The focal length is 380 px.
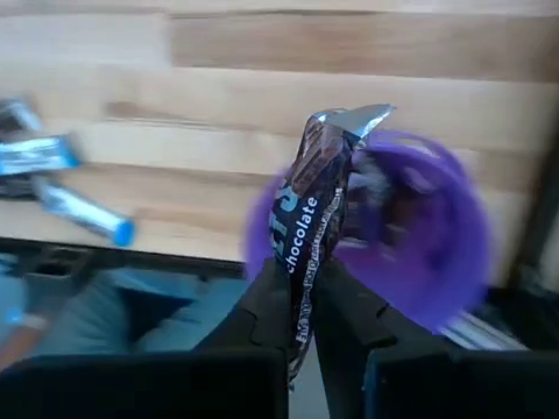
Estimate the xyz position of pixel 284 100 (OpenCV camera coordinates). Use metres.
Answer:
(0.004, -0.091, 0.315)

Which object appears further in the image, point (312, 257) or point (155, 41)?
point (155, 41)

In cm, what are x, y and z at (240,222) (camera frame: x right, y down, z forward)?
(-3.7, 1.3, 36.2)

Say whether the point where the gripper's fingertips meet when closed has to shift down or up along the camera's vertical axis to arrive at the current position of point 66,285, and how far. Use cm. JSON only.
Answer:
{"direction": "down", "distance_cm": 5.3}

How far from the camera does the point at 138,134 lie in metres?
0.335

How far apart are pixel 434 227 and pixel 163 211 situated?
24.3 centimetres

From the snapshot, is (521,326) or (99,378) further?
(521,326)

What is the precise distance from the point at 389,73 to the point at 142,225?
26.6 cm

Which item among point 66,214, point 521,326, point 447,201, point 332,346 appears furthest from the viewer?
point 66,214

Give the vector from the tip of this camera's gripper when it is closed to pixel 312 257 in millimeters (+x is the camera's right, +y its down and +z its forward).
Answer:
(0, -7, -15)

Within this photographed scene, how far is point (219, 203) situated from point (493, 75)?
9.83 inches

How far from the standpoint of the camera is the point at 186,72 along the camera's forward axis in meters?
0.308

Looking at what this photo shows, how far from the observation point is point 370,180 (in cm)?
29.7

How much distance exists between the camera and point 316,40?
0.949 ft

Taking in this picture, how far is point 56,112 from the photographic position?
33.5cm

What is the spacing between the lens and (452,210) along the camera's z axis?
0.828 ft

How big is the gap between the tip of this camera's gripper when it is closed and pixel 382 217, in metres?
0.214

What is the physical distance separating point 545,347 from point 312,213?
280mm

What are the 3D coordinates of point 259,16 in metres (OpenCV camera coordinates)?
(-0.016, -0.146, 0.284)

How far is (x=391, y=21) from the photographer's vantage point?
0.934ft

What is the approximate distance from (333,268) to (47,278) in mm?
347

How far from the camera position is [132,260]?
1.287ft

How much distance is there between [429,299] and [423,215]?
0.224ft

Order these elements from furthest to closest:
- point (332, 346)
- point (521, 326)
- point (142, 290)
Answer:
point (142, 290) > point (521, 326) > point (332, 346)

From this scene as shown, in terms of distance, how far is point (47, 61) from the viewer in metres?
0.317

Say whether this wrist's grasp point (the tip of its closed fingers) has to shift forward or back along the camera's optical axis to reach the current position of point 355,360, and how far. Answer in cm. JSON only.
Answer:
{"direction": "back", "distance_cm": 4.6}

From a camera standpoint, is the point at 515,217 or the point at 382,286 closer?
the point at 382,286
